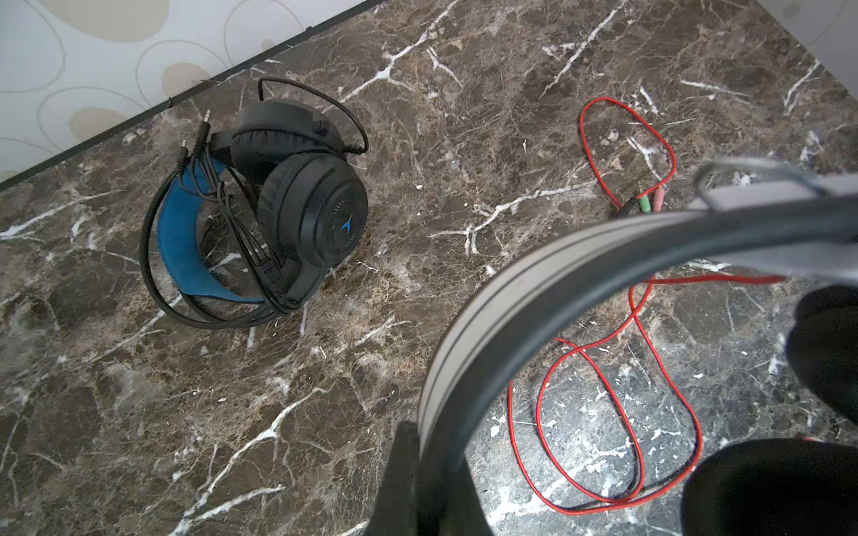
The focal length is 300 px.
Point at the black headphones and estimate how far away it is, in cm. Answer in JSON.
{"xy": [284, 148], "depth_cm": 25.0}
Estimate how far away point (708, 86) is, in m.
0.381
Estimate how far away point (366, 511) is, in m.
0.275
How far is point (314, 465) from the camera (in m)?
0.282
